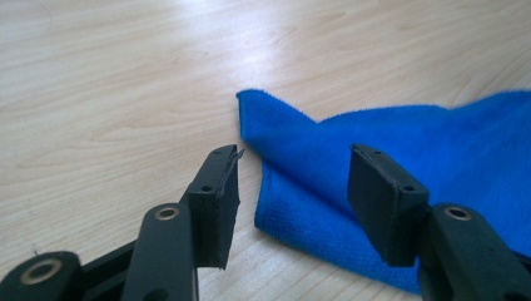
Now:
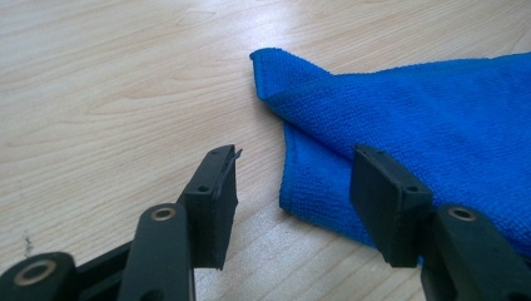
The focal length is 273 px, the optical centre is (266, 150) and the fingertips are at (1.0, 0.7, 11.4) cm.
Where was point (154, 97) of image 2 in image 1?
[152, 127]
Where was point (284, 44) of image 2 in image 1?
[268, 83]
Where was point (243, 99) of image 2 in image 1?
[230, 131]
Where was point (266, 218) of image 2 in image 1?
[247, 236]
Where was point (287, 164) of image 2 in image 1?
[262, 191]
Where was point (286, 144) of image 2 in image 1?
[262, 174]
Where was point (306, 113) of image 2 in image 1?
[282, 149]
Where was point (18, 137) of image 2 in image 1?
[28, 159]
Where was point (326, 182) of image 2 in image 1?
[293, 207]
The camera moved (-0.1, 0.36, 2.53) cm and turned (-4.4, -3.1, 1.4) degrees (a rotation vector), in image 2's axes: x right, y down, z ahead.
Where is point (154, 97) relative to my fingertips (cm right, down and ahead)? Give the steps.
Same point in image 1: (152, 127)
Lens distortion: small
With the camera's turn undone = (152, 127) rotated by (4.4, 3.1, -1.4) degrees = (167, 109)
Parallax in x = 167 − 154 = 13 px
Pixels from centre = 167 − 266 = -99 px
Depth = (focal length × move right − pixels from centre × move ahead) / parallax = (273 × (-0.1) − (-99) × 2.53) / 13 = (-27.3 − (-250.47)) / 13 = 223.17 / 13 = 17.2 cm
Right of the camera = (x − centre x) × depth / focal length = (154 − 266) × 17.2 / 273 = -7.1 cm
Down from the camera = (y − centre y) × depth / focal length = (97 − 150) × 17.2 / 273 = -3.3 cm
Offset = (right, down, depth) − fingertips = (-7.1, -3.3, 17.2) − (1.0, 0.7, 11.4) = (-8.1, -4.0, 5.8) cm
Between the fingers? no
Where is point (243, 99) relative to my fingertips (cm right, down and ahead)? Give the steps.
Same point in image 1: (230, 131)
Lens distortion: small
With the camera's turn undone = (230, 131) rotated by (4.4, 3.1, -1.4) degrees = (244, 111)
Parallax in y = 111 − 99 = 12 px
Pixels from centre = 111 − 150 = -39 px
Depth = (focal length × move down − pixels from centre × move ahead) / parallax = (273 × 0.36 − (-39) × 2.53) / 12 = (98.28 − (-98.67)) / 12 = 196.95 / 12 = 16.4 cm
Right of the camera = (x − centre x) × depth / focal length = (243 − 266) × 16.4 / 273 = -1.4 cm
Down from the camera = (y − centre y) × depth / focal length = (99 − 150) × 16.4 / 273 = -3.1 cm
Offset = (right, down, depth) − fingertips = (-1.4, -3.1, 16.4) − (1.0, 0.7, 11.4) = (-2.4, -3.8, 5.0) cm
Between the fingers? no
